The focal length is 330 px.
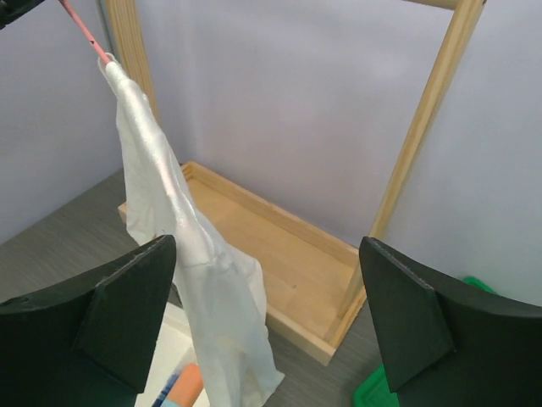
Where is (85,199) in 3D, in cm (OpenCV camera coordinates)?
(-48.5, -0.9, 85.7)

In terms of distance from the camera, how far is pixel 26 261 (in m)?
0.714

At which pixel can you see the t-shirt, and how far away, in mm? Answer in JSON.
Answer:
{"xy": [199, 254], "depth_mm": 152}

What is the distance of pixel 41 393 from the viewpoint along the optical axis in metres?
0.068

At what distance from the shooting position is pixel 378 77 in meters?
0.544

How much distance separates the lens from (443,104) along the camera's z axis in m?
0.518

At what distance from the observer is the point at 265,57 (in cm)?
63.2

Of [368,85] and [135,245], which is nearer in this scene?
[368,85]

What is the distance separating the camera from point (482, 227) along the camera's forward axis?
1.976 ft

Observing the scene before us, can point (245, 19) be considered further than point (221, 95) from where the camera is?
No

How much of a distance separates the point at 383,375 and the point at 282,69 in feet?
1.848

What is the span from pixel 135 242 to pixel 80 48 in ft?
1.501

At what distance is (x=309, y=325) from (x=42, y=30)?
79.7 cm

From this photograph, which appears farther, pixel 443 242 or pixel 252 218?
pixel 252 218

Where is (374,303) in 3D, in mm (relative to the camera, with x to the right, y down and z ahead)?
(40, 39, 129)

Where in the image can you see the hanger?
[85,32]

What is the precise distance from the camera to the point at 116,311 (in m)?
0.094

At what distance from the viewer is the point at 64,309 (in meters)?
0.071

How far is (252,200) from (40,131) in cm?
50.7
